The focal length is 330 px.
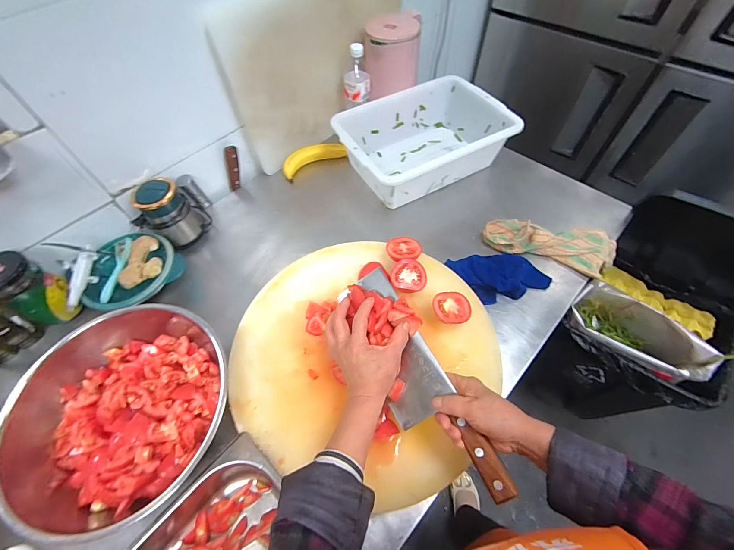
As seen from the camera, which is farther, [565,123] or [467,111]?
[565,123]

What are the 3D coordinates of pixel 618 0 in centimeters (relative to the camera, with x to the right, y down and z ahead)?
(77.9, -85.3, 102.5)

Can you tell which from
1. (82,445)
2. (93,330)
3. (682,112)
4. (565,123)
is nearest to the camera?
(82,445)

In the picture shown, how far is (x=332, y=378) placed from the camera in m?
0.537

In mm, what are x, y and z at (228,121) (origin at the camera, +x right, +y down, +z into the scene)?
(-320, -355, 764)

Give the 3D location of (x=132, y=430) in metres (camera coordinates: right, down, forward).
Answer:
(-0.338, 0.225, 0.476)

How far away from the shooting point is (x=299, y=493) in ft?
1.116

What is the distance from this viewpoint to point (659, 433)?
109.2 cm

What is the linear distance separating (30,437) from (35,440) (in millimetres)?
10

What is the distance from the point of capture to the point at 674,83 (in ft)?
3.262

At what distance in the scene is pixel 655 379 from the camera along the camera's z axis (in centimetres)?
79.2

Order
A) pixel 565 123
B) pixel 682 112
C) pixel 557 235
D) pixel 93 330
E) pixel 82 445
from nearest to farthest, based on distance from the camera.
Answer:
pixel 82 445 < pixel 93 330 < pixel 557 235 < pixel 682 112 < pixel 565 123

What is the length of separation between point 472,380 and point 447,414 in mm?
54

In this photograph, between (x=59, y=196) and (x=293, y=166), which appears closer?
(x=59, y=196)

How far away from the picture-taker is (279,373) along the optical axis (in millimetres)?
556

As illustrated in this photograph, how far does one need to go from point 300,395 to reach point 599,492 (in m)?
0.396

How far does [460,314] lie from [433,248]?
21.7cm

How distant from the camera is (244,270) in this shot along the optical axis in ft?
2.461

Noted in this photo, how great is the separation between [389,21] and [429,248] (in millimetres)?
594

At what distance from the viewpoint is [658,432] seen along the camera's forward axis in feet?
3.584

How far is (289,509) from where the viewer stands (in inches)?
13.02

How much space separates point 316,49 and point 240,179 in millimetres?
360
